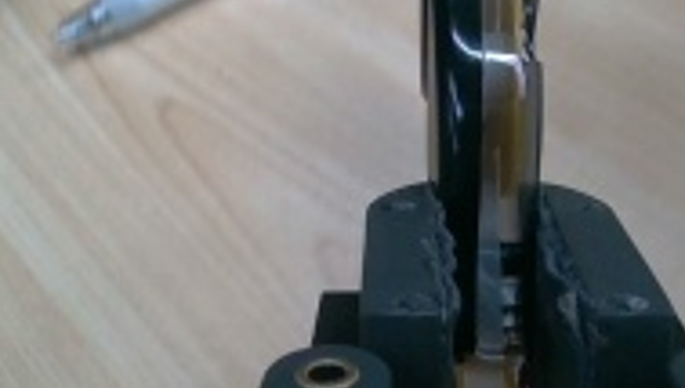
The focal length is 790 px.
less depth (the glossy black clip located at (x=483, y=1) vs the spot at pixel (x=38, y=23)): The glossy black clip located at (x=483, y=1).
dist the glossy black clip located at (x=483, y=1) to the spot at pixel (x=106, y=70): 14.0 cm.
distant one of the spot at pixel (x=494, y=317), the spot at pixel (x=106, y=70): The spot at pixel (x=106, y=70).
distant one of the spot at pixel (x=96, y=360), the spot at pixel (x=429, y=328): The spot at pixel (x=96, y=360).
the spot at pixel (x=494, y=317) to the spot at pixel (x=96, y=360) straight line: 9.6 cm.
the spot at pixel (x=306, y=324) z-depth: 15.5 cm.
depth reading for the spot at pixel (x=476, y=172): 9.2 cm.
